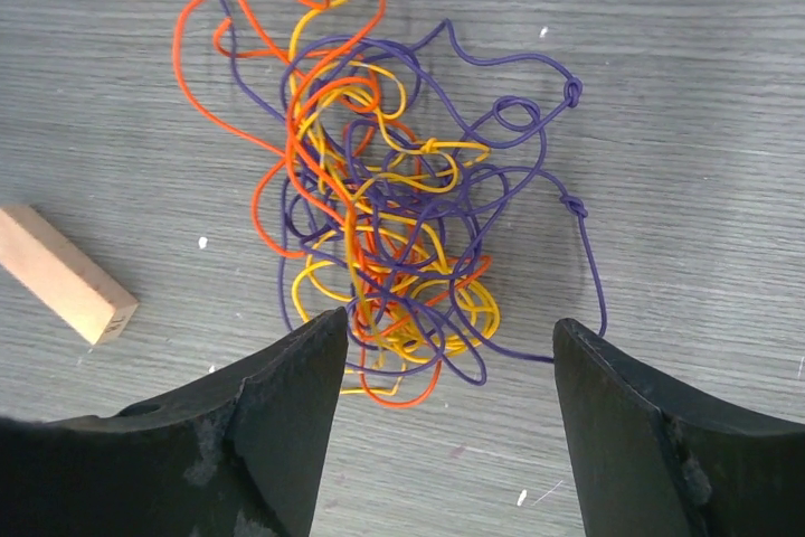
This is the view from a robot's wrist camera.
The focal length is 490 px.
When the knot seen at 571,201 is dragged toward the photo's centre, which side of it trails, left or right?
right
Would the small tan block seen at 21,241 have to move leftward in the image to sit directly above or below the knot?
no
